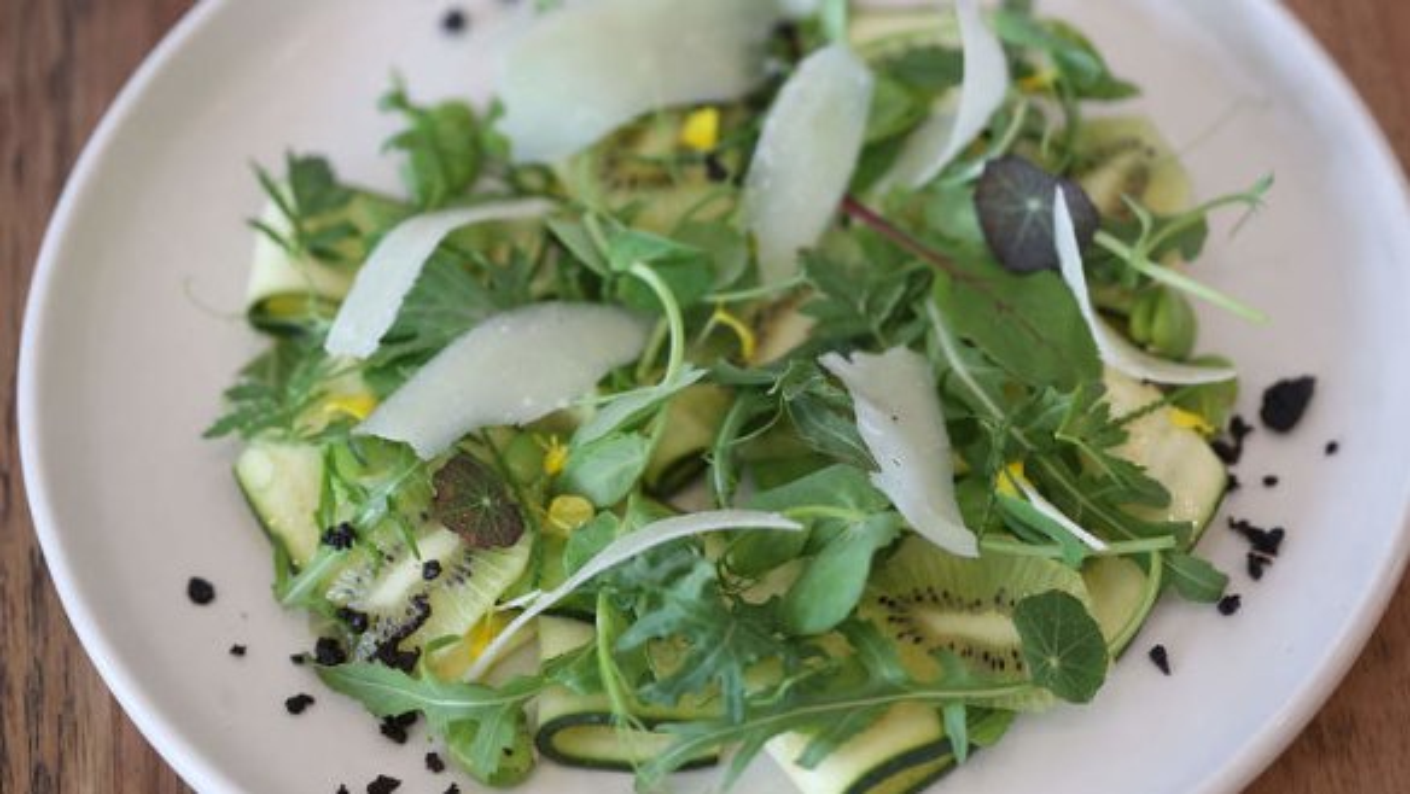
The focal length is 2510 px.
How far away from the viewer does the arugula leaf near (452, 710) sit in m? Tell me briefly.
Maybe 0.450 meters.

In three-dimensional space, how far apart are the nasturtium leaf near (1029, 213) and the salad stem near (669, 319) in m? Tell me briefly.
They're about 0.078 meters apart.

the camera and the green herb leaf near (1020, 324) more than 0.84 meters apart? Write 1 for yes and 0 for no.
0

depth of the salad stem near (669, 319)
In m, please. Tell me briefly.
I'd say 0.479 meters.

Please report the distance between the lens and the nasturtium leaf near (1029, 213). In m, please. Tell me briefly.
The camera is 0.502 meters from the nasturtium leaf near (1029, 213).

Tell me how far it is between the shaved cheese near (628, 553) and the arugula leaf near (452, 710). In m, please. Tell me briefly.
About 0.045 meters, straight-line.

